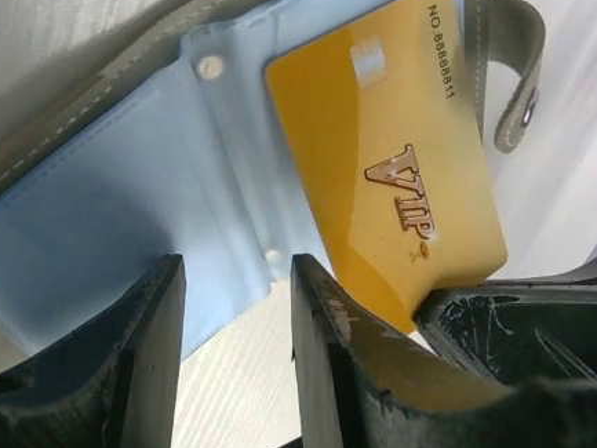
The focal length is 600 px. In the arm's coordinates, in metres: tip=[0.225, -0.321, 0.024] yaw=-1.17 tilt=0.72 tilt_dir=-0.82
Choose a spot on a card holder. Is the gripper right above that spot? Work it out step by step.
Card holder: pixel (170, 181)
Where the gripper would land: (214, 247)
Gap right in the image ~ -0.010 m
Gap up in the image ~ 0.025 m
Image right, in the arm's axes = (cos(yaw), sin(yaw)) = (cos(-1.17), sin(-1.17)) = (0.390, -0.921)
Image up, in the arm's axes = (-sin(yaw), cos(yaw)) = (0.921, 0.390)
Move = gap right * image right + gap up * image up = -0.010 * (0.390, -0.921) + 0.025 * (0.921, 0.390) = (0.019, 0.019) m
Target = tip + move = (0.225, -0.321) + (0.019, 0.019) = (0.244, -0.302) m
Distance to move = sqrt(0.019**2 + 0.019**2) = 0.027 m
Lined up (within 0.02 m)? 0.027 >= 0.02, so no
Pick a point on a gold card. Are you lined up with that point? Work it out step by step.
Gold card: pixel (372, 86)
Where the gripper would land: (214, 247)
Gap right in the image ~ 0.037 m
Gap up in the image ~ 0.040 m
Image right, in the arm's axes = (cos(yaw), sin(yaw)) = (cos(-1.17), sin(-1.17)) = (0.390, -0.921)
Image up, in the arm's axes = (-sin(yaw), cos(yaw)) = (0.921, 0.390)
Move = gap right * image right + gap up * image up = 0.037 * (0.390, -0.921) + 0.040 * (0.921, 0.390) = (0.051, -0.018) m
Target = tip + move = (0.225, -0.321) + (0.051, -0.018) = (0.276, -0.339) m
Distance to move = sqrt(0.051**2 + (-0.018)**2) = 0.054 m
Lined up (within 0.02 m)? 0.054 >= 0.02, so no
